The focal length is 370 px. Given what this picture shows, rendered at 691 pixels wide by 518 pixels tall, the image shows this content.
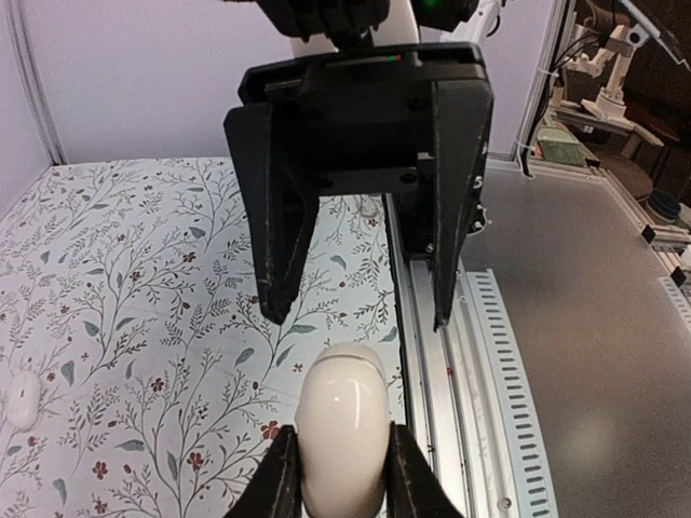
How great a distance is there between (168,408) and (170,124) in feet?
1.820

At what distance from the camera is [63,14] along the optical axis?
0.459 metres

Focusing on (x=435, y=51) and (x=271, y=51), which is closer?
(x=435, y=51)

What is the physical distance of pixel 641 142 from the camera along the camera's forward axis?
1.583 meters

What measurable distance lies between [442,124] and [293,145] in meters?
0.067

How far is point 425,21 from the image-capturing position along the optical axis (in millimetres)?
206

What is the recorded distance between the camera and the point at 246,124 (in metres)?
0.131

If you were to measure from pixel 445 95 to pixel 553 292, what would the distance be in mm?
411

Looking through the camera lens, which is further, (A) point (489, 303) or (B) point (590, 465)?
(A) point (489, 303)

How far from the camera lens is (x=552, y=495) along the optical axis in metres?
0.246

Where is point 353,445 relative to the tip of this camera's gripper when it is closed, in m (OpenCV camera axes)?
(0.002, -0.008, -0.017)

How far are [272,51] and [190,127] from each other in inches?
8.79

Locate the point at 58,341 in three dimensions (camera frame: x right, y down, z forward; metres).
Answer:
(-0.330, 0.102, 0.334)

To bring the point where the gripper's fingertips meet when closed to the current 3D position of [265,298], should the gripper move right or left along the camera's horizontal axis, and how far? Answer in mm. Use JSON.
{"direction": "left", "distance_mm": 26}

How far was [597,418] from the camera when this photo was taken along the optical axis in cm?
29.9

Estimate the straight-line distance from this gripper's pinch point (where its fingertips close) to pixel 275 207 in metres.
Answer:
0.081

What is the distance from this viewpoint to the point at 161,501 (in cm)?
23.6

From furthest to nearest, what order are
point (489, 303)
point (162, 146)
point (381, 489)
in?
point (162, 146), point (489, 303), point (381, 489)

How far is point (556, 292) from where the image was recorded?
16.83 inches

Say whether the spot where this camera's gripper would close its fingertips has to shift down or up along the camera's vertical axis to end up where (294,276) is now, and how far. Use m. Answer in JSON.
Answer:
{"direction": "up", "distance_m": 0.043}

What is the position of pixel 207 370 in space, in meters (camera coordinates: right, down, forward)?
(-0.132, 0.115, 0.334)

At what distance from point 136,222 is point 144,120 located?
27.6cm

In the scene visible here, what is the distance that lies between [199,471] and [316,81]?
0.304 m

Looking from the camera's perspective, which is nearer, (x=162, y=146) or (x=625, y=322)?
(x=625, y=322)

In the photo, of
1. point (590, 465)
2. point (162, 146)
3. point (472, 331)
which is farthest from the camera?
point (162, 146)

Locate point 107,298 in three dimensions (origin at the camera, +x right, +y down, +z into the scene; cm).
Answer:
(-28.8, 5.4, 38.7)

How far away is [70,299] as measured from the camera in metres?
0.379
